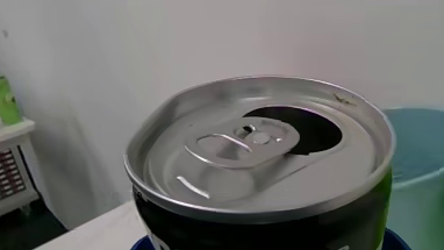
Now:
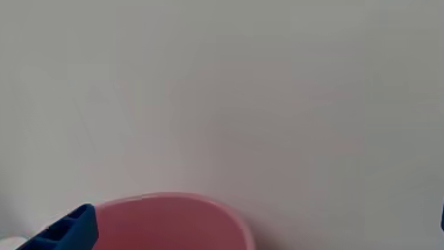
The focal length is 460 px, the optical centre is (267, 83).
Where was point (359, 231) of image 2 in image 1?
[389, 96]
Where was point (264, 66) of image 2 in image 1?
[331, 10]
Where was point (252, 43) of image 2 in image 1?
out of view
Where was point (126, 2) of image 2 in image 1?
out of view
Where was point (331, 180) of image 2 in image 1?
[371, 68]
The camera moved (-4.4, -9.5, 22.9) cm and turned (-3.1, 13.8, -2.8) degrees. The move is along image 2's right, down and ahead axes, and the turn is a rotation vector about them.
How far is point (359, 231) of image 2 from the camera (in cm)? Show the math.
Same point in image 1: (389, 96)
Lens distortion: small
With the camera's turn undone = (389, 96) rotated by (3.1, -13.8, 2.8) degrees = (275, 74)
Parallax in y = 74 − 231 = -157 px
Pixels from centre = 74 − 83 = -9 px
Depth = (focal length × move down − pixels from centre × move ahead) ÷ parallax = (460 × (-9.5) − (-9) × 22.9) ÷ (-157) = (-4370 − (-206.1)) ÷ (-157) = -4163.9 ÷ (-157) = 26.5 cm
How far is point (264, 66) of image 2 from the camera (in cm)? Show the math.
Same point in image 1: (331, 10)
Lens distortion: small
With the camera's turn undone = (331, 10) rotated by (3.1, -13.8, 2.8) degrees = (224, -15)
Parallax in y = -15 − 66 = -81 px
Pixels from centre = -15 − 83 = -98 px
Depth = (focal length × move down − pixels from centre × move ahead) ÷ parallax = (460 × (-9.5) − (-98) × 22.9) ÷ (-81) = (-4370 − (-2244.2)) ÷ (-81) = -2125.8 ÷ (-81) = 26.2 cm
